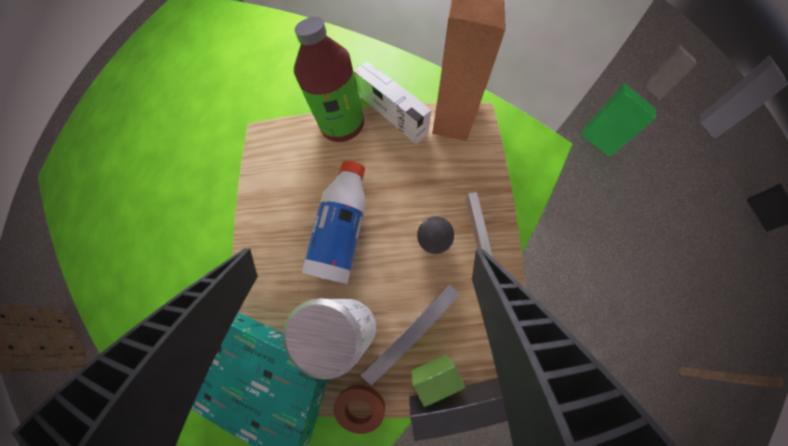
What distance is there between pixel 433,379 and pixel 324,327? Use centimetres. 12.1 centimeters.
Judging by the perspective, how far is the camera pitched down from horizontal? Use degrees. 75°.
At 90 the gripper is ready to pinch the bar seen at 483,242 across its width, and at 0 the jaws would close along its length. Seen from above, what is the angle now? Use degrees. 80°.
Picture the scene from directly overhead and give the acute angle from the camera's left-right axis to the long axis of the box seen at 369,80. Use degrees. 47°.
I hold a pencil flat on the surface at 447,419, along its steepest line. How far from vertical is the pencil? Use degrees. 90°.
